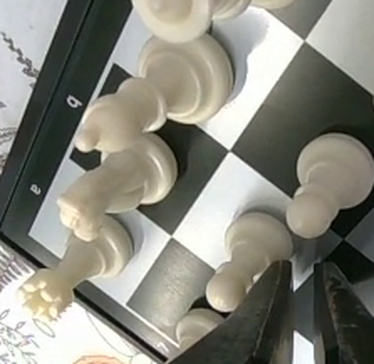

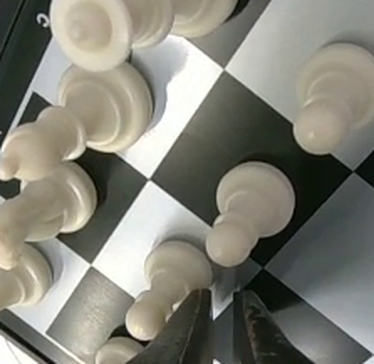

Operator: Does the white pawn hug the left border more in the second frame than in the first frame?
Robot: yes
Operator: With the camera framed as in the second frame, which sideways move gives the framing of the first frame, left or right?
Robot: left
